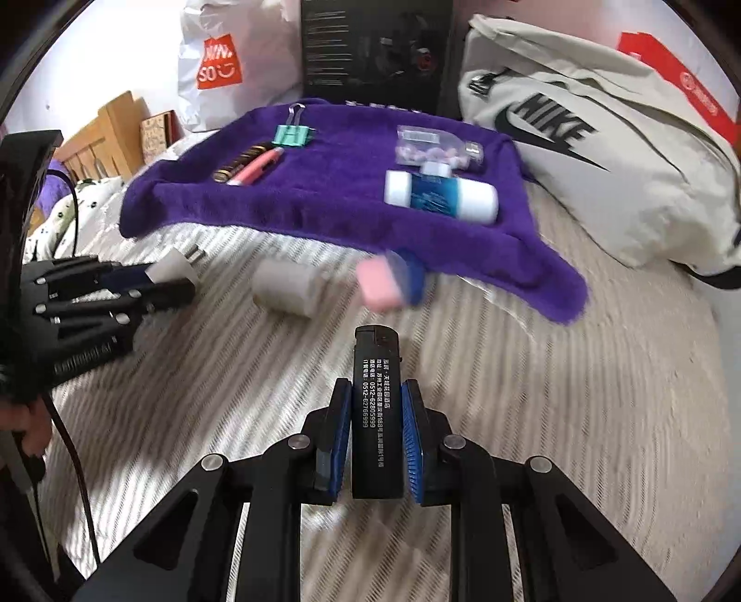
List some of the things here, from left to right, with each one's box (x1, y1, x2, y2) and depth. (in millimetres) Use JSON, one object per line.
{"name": "purple towel", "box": [119, 101, 587, 323], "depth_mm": 220}
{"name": "pink pen", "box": [227, 147, 284, 186], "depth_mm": 225}
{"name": "white cylinder", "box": [252, 258, 325, 317], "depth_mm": 140}
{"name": "green binder clip", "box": [272, 103, 314, 147], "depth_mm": 264}
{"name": "pink and blue eraser", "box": [356, 251, 425, 313], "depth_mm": 151}
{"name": "white bottle", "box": [384, 163, 498, 225], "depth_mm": 171}

